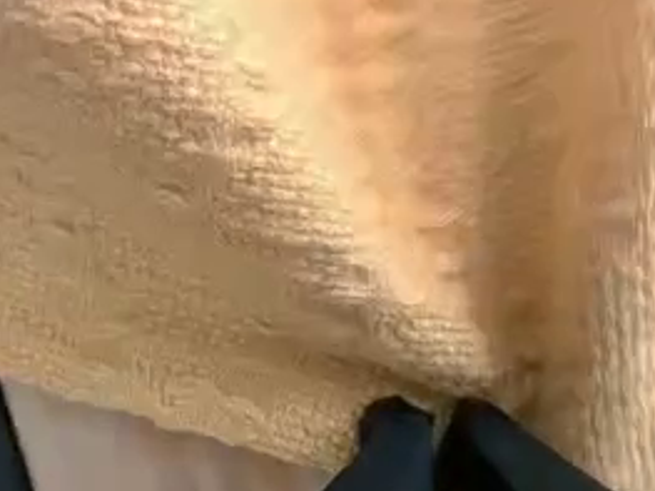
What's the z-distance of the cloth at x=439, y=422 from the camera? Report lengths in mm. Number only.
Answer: 100
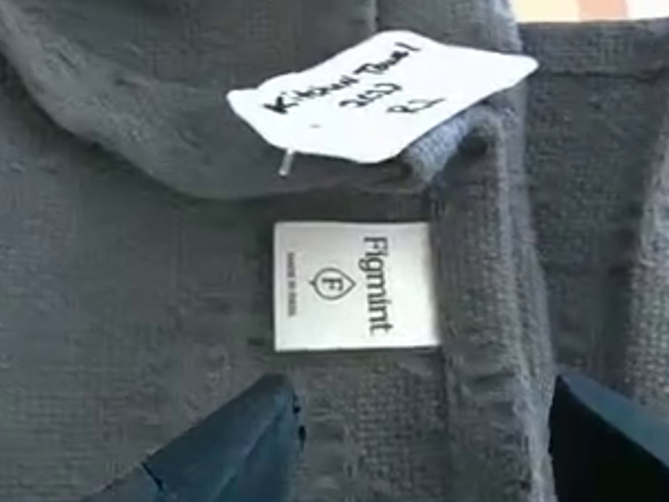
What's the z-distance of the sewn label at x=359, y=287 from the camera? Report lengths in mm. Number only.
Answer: 153
